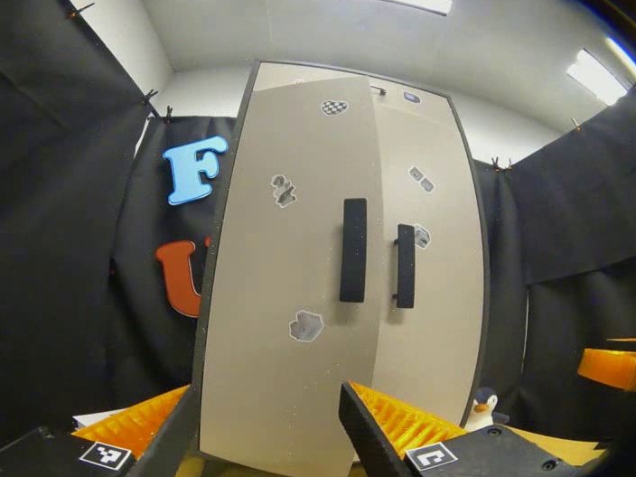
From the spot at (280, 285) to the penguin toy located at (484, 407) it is 28.8in.
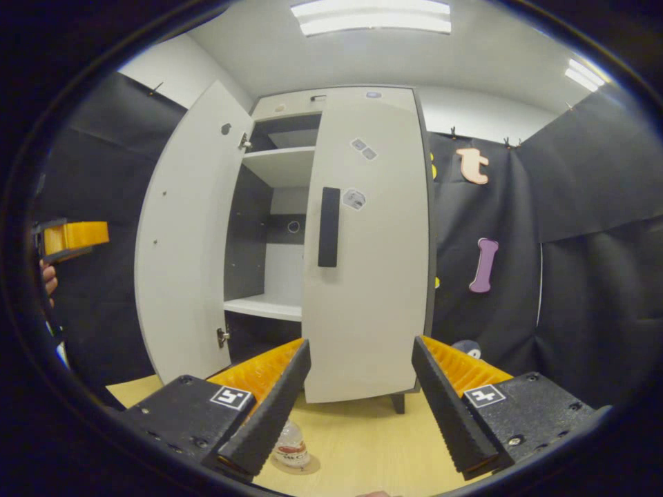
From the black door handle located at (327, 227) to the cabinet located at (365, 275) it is 5.1in.
